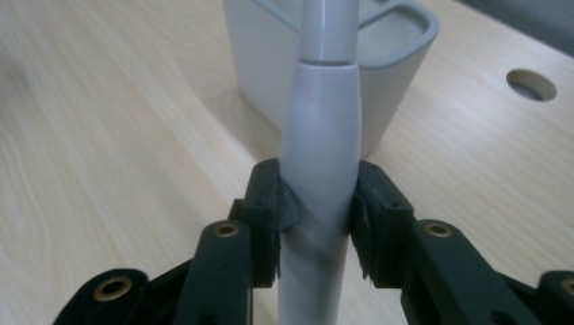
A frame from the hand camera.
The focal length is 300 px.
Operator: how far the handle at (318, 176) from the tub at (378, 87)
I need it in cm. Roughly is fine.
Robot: around 10 centimetres
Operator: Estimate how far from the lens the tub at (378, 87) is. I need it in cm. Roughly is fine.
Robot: around 16 centimetres
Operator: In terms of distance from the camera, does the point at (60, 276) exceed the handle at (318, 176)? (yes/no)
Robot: yes
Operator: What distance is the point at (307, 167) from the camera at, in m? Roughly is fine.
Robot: around 0.08 metres
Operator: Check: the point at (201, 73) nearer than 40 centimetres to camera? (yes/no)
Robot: yes
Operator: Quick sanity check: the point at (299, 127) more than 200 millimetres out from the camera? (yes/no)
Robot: no
